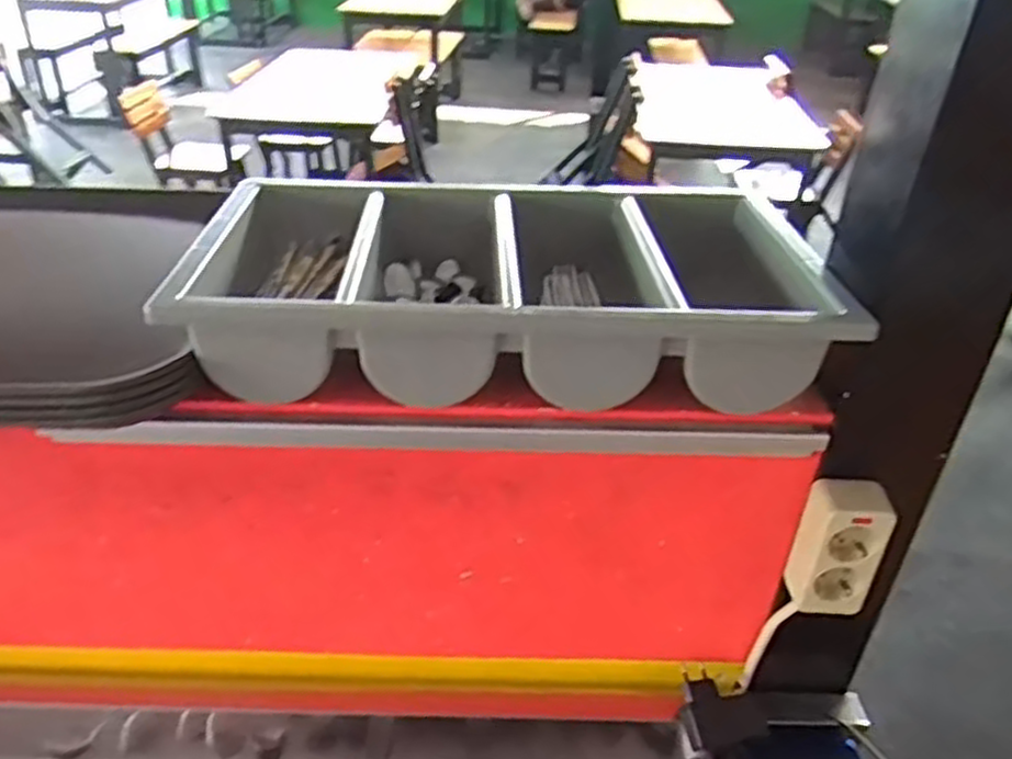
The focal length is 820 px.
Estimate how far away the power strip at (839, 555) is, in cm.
65.9
